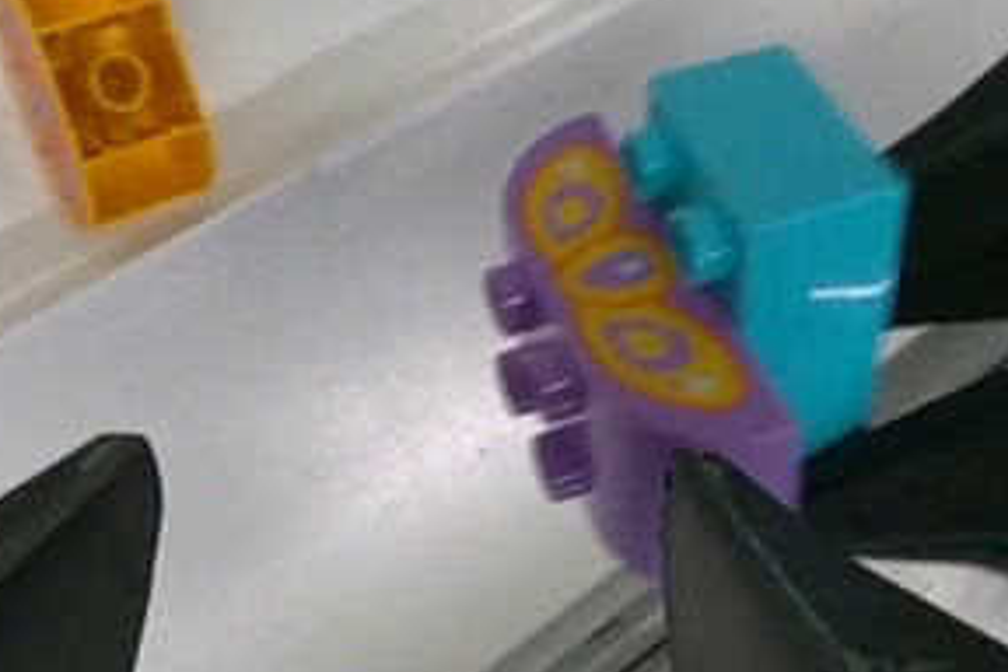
What sign is the teal lego seen at 782,211's horizontal offset from centre if rightward counts as positive, negative or positive? Answer: positive
A hand reaching in from which edge of the photo is less likely to knock the teal lego seen at 782,211, right or left? Answer: left
